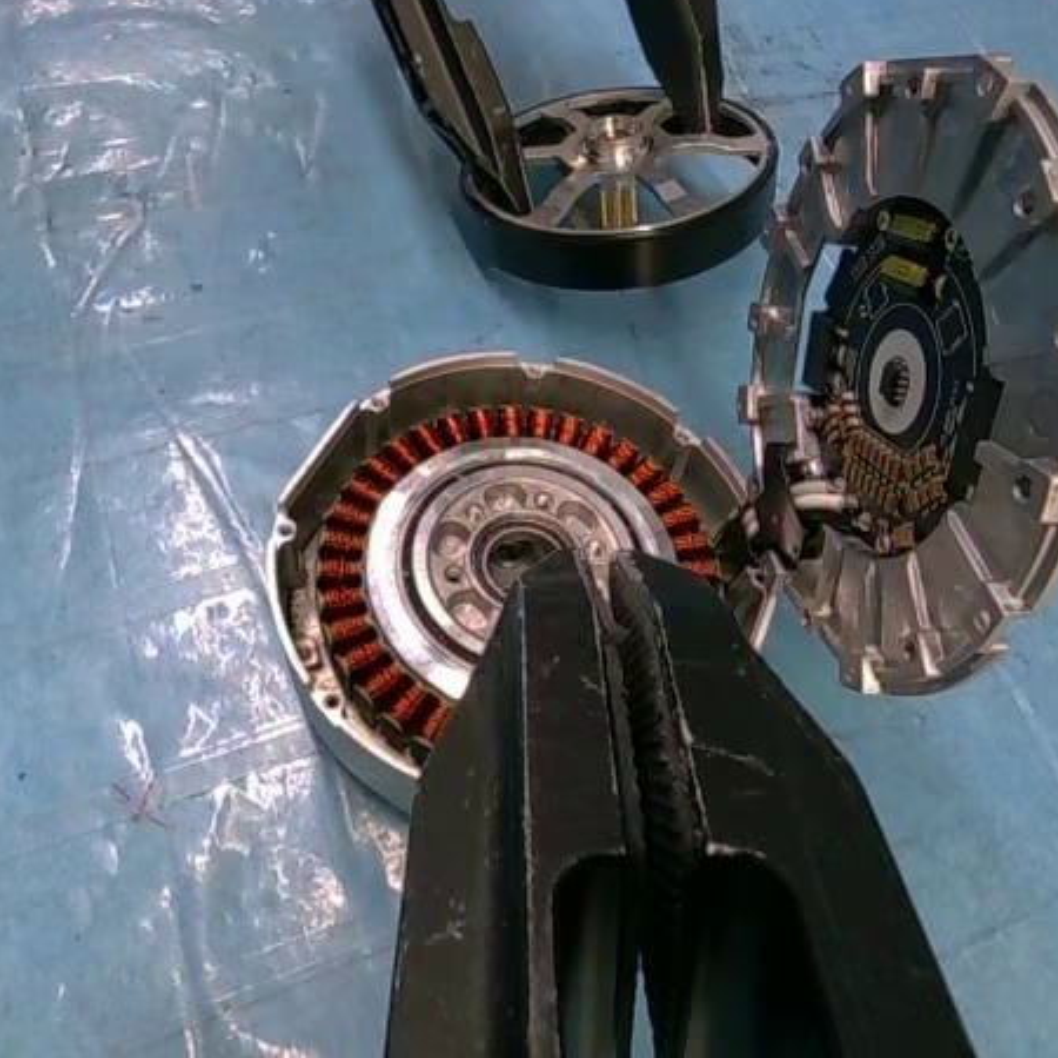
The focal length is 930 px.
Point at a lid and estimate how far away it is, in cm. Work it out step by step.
Position in the image: (934, 405)
Edges: (927, 59), (927, 690)
Size in the image = 690 - 59 = 631 px
Actual size ≈ 8.7 cm
Depth = focal length × actual size / size in the image = 930 × 8.7 / 631 = 12.8 cm
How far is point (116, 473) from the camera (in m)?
0.206
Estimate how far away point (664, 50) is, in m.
0.235
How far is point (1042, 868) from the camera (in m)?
0.181
